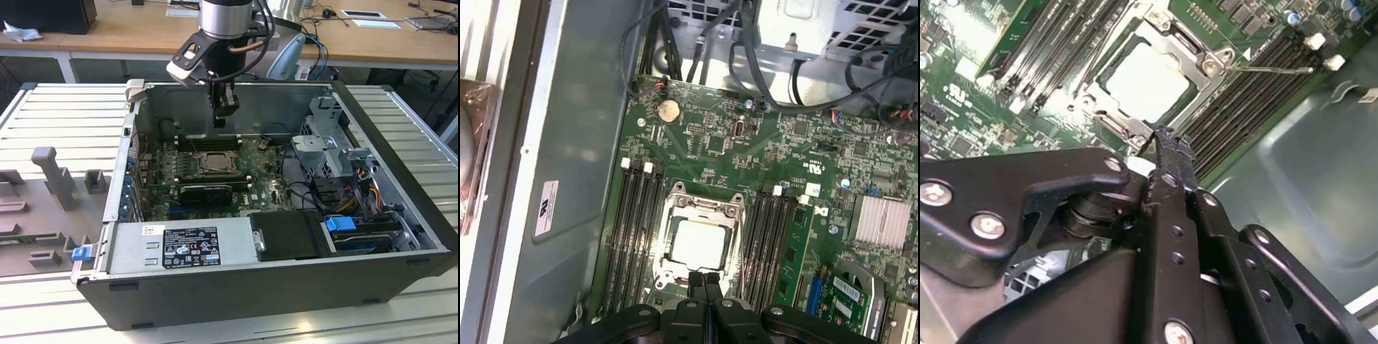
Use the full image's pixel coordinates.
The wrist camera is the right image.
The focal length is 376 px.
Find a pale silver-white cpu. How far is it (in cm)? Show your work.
Position in the image: (1145, 79)
Edges: (1121, 109), (1172, 59)
Apparent size = √((1172 - 1121)² + (109 - 59)²) = 71 px
Physical size ≈ 4.5 cm
Depth = focal length × physical size / apparent size = 376 × 4.5 / 71 = 23.8 cm
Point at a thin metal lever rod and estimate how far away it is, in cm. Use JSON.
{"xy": [1272, 69], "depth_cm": 24.0}
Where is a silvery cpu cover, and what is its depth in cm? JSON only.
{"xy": [1123, 120], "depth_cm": 25.4}
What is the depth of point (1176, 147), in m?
0.156
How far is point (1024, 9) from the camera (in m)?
0.196
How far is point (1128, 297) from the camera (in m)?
0.075
